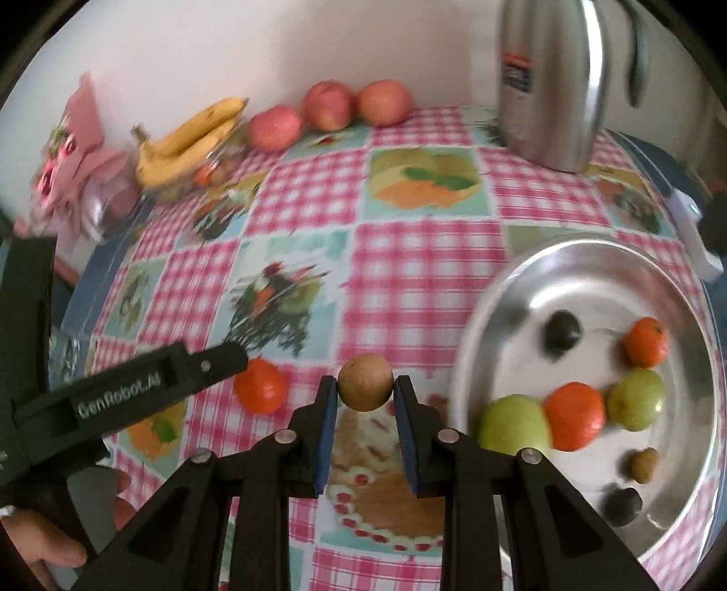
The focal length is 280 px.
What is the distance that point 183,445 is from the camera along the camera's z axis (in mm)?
178

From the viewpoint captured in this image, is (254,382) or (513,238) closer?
(254,382)

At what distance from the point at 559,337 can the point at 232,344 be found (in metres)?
0.20

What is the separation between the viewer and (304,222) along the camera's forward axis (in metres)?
0.25

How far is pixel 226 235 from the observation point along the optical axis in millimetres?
274

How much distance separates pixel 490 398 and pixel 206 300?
0.824ft

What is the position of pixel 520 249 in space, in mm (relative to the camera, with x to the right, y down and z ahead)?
(123, -49, 188)

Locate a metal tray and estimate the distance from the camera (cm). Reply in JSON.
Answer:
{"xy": [500, 299], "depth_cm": 14.6}

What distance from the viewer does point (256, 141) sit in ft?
1.03

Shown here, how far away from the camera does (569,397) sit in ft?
0.37

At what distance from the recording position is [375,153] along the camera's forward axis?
0.28 meters

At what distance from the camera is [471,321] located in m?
0.14

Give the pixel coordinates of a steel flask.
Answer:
(551, 82)

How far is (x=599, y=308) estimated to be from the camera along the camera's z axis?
15.1 centimetres

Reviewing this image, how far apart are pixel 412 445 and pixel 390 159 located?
10.98 inches

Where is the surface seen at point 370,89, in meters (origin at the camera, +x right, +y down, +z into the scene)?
(0.010, -0.283, 0.271)

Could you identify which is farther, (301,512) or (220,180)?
(220,180)

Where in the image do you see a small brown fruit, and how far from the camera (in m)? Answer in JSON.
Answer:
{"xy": [365, 382], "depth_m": 0.117}

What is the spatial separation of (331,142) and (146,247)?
0.31m
